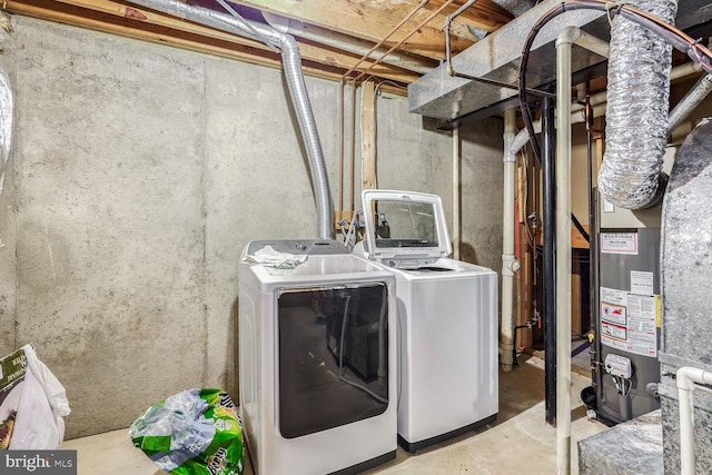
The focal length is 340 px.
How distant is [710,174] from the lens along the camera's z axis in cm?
94

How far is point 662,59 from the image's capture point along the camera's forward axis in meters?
1.17

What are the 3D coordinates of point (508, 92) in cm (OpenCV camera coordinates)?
(106, -100, 237)

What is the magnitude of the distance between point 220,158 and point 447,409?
6.93ft

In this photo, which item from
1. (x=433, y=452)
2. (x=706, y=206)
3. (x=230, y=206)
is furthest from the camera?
(x=230, y=206)

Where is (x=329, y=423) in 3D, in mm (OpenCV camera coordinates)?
(-122, 870, 1607)

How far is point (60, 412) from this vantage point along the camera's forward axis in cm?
153

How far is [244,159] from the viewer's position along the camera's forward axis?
240 cm

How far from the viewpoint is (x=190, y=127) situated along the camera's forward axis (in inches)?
88.9

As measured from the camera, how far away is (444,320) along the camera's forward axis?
1.90 m

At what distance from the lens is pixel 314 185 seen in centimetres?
242

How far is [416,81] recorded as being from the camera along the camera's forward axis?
2715mm

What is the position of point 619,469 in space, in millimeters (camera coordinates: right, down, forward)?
(807, 713, 1053)

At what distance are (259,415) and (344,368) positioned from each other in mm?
422

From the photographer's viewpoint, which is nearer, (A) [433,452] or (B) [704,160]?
(B) [704,160]

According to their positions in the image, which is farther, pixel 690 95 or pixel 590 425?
pixel 590 425

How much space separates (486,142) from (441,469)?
2816 mm

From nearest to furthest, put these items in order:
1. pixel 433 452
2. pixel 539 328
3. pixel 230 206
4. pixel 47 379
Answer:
pixel 47 379, pixel 433 452, pixel 230 206, pixel 539 328

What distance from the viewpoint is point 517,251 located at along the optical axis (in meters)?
3.34

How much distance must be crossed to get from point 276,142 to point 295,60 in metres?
0.57

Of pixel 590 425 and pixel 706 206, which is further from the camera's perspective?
pixel 590 425

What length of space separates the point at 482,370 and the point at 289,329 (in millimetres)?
1216

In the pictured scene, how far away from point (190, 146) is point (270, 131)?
547 millimetres
